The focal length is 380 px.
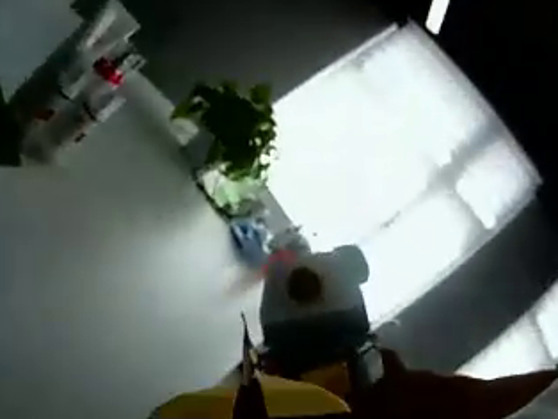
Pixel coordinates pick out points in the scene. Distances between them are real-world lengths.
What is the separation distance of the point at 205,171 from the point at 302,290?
102.9 centimetres

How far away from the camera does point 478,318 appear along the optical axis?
238.1 centimetres

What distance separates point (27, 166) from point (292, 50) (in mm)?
2713

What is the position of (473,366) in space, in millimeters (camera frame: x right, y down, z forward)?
(1448, 1140, 2333)

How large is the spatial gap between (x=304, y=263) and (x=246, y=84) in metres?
2.685

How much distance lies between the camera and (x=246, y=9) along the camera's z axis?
278.2cm

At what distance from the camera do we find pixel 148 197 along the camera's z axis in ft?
2.140

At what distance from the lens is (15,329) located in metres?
0.203

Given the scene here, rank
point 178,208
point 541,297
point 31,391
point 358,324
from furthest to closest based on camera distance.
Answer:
point 541,297 > point 178,208 > point 358,324 > point 31,391

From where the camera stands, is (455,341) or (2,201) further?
(455,341)

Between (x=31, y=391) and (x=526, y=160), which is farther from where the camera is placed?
(x=526, y=160)

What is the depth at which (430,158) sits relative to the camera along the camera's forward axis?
2.609m

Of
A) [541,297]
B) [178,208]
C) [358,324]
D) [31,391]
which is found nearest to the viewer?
[31,391]

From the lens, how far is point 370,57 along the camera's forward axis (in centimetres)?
277.1

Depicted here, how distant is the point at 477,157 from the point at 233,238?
223.3 centimetres

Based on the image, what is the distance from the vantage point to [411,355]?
94.20 inches

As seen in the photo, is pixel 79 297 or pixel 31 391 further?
pixel 79 297

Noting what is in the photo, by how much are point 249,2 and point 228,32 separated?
34.0cm

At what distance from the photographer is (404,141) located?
2.653 m

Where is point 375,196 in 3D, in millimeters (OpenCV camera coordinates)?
(689, -94, 2622)

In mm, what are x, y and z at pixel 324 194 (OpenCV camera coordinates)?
(322, -107, 2669)

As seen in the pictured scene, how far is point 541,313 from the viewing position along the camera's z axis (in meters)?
2.327

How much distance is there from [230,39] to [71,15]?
77.32 inches
